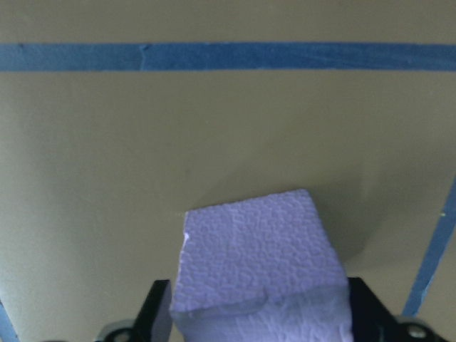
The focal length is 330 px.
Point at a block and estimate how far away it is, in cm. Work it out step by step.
Location: (259, 263)
Edge pixels: (179, 265), (341, 265)
Size in pixels = 341 - 179 = 162 px
Real size ≈ 6.3 cm
Distance from the camera = focal length × real size / size in pixels = 330 × 6.3 / 162 = 12.8 cm
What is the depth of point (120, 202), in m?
0.15
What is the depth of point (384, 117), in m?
0.14
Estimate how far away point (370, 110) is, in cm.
13.7
